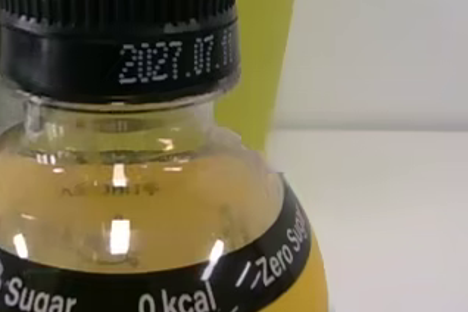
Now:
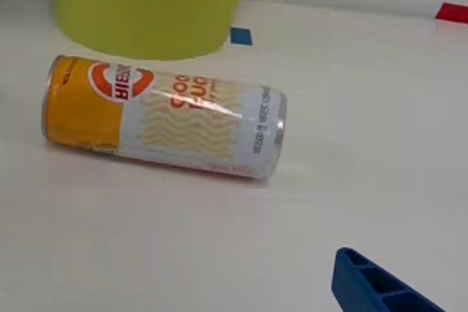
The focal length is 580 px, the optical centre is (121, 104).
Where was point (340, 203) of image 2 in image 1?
out of view
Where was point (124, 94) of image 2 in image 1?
out of view
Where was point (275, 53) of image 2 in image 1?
[320, 205]
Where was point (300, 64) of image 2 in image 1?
[354, 217]
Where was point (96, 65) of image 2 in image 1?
hidden
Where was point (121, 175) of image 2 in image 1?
out of view
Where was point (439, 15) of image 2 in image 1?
out of view
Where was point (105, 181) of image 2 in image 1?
out of view
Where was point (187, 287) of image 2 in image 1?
out of view
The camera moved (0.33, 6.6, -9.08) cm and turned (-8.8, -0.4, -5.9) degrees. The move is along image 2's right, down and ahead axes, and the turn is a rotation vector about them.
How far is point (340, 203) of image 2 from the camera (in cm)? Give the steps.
In image 1: out of view, so can't triangulate
Estimated depth ≈ 32.7 cm
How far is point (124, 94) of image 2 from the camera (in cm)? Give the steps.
In image 1: out of view, so can't triangulate
Estimated depth ≈ 31.9 cm
